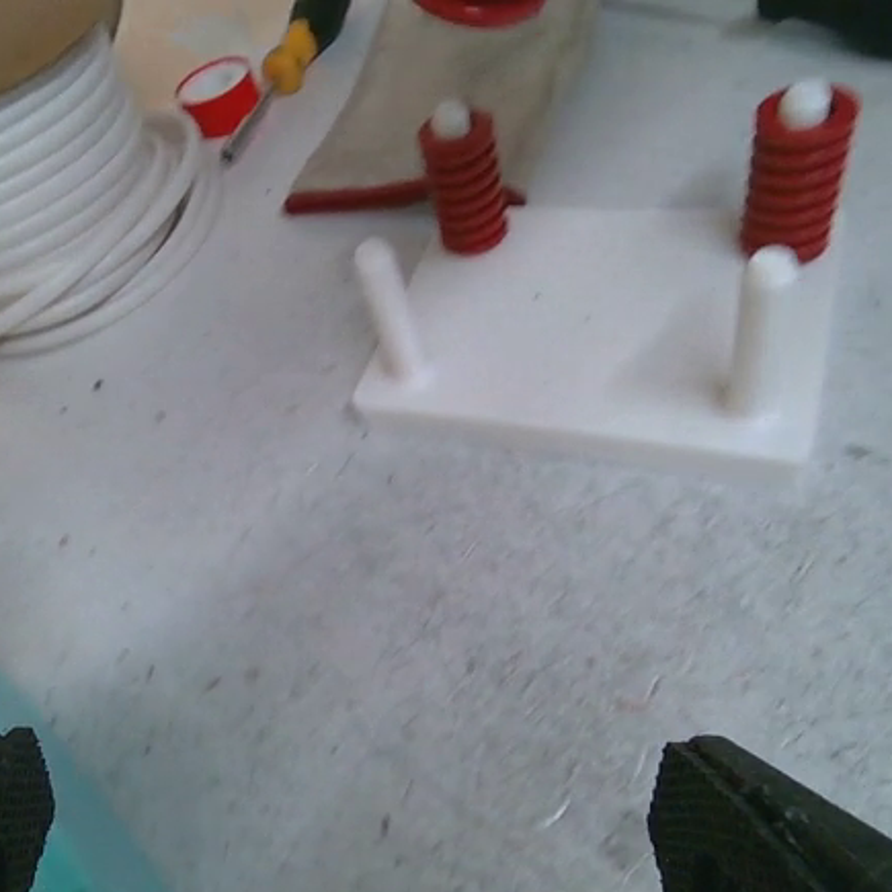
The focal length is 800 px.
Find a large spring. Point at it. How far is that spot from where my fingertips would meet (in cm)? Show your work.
Where the fingertips would meet: at (357, 783), depth ≈ 9.5 cm
Large spring: at (800, 138), depth ≈ 25.0 cm
Ahead = object depth − fingertip depth = 25.0 − 9.5 = 15.5 cm
Right of the fingertips ≈ 14.2 cm
Down from the fingertips ≈ -14.9 cm
Total distance = √(ahead² + right² + down²) = √(15.5² + 14.2² + (-14.9)²) = 25.8 cm
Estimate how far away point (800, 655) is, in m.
0.225
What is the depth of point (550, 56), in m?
0.422
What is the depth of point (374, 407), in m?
0.314
